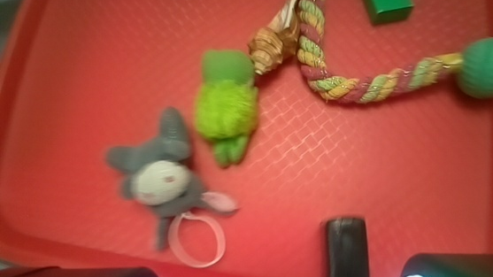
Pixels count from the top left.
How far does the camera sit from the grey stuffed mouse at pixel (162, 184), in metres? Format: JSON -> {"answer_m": 0.172}
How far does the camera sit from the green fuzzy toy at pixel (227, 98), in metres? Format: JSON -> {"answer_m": 0.180}
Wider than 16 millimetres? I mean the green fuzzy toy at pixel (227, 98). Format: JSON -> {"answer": true}
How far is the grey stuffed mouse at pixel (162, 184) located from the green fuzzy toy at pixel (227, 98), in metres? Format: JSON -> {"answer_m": 0.065}
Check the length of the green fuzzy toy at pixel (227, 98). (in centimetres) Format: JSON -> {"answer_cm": 7.5}
